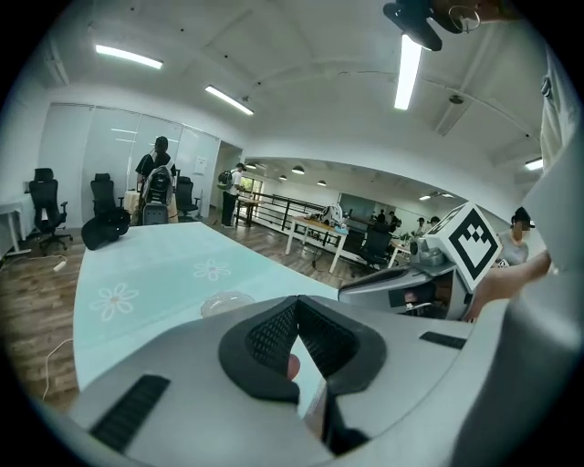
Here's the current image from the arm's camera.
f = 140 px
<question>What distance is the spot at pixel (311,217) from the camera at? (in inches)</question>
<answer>103.8</answer>
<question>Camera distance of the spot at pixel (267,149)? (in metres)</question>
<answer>3.688</answer>
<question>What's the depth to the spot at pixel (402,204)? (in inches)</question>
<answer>150.0</answer>
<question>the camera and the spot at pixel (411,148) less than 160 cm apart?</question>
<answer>no</answer>
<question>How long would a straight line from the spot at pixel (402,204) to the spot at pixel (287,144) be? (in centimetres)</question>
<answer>406.7</answer>
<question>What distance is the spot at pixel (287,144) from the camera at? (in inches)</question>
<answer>132.7</answer>
